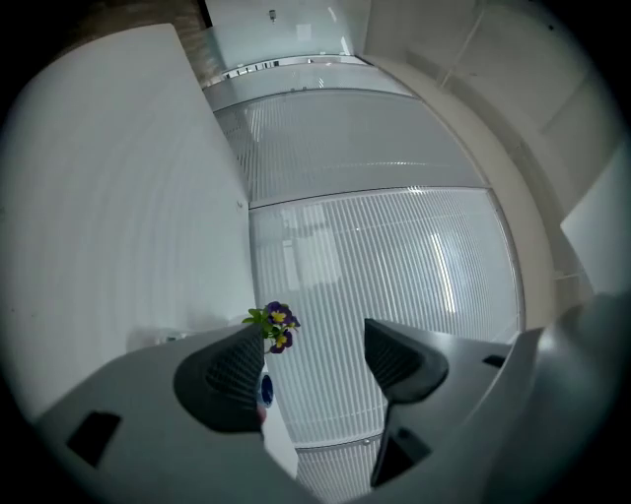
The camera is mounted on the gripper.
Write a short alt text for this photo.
A wrist-camera view of a gripper beside small purple and yellow flowers, above a ribbed, pale surface.
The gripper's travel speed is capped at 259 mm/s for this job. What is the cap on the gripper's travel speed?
The gripper's travel speed is capped at 259 mm/s.
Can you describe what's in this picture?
A fisheye view shows two gripper fingers with dark tips, a small bunch of purple and yellow flowers near the left one, a smooth white surface on the left and shiny ribbed panels in the middle.
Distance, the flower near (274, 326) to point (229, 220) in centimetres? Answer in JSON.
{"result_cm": 30.7}
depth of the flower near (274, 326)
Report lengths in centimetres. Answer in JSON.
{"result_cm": 26.1}
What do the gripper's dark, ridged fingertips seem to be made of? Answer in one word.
Rubber
